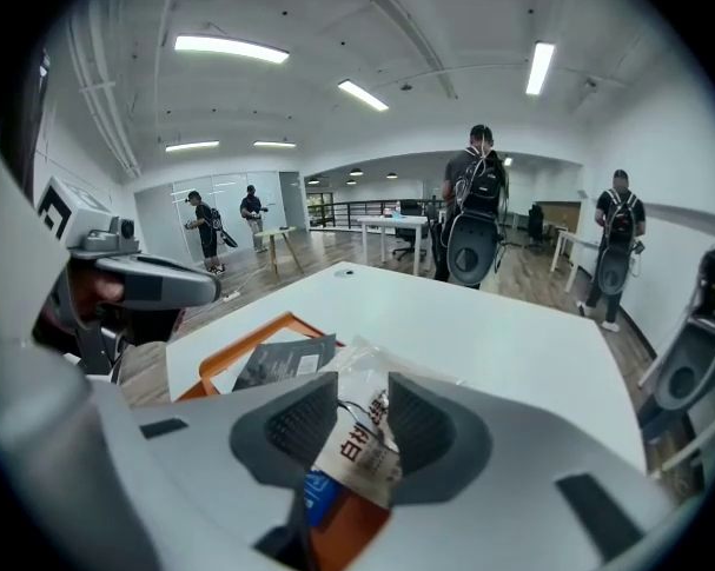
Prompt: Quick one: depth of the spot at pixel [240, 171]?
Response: 409 cm

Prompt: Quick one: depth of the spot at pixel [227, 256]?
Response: 433 cm

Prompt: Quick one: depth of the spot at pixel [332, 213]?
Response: 545 cm

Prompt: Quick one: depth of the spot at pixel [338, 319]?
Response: 35 cm

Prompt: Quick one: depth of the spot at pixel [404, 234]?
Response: 274 cm

